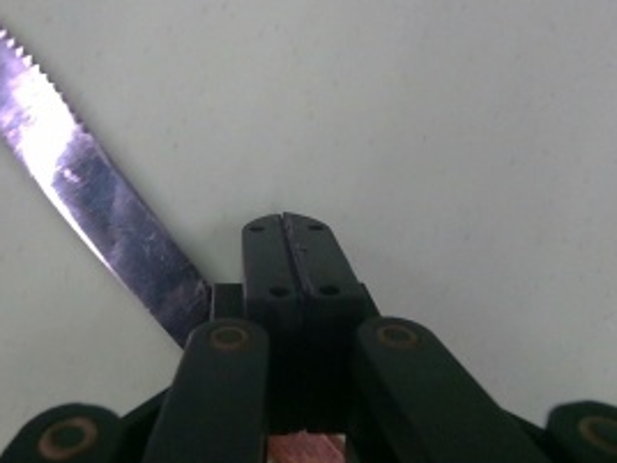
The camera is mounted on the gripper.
The depth at the knife near (x=56, y=157) is 10.8cm.
Ranking the spot at (x=337, y=325) and the spot at (x=505, y=79) by depth, the farther comes out as the spot at (x=505, y=79).
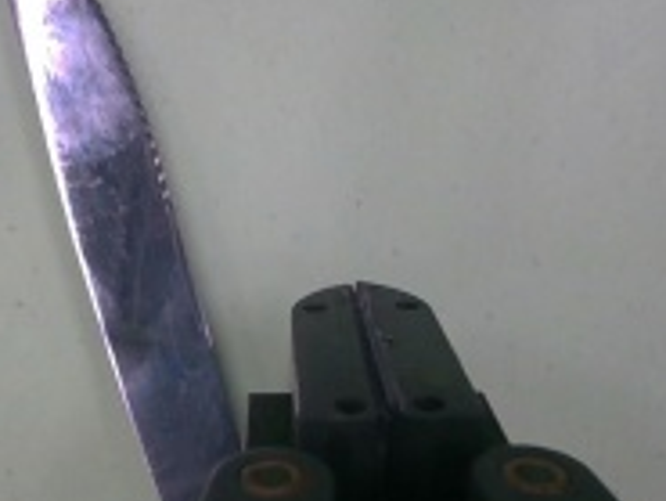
The depth at the blade near (x=109, y=189) is 12.5cm.
Ranking the spot at (x=311, y=430) and the spot at (x=599, y=355) by depth, the farther comes out as the spot at (x=599, y=355).
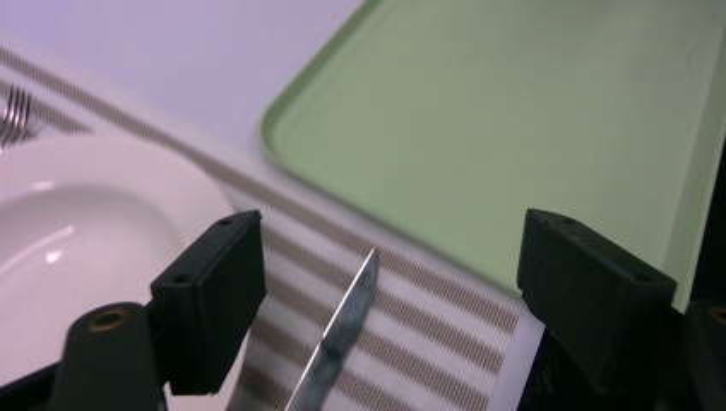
The depth at the blade near (x=343, y=334) is 19.0cm.
Ranking the spot at (x=346, y=336) and the spot at (x=644, y=134) by depth, the farther comes out as the spot at (x=644, y=134).
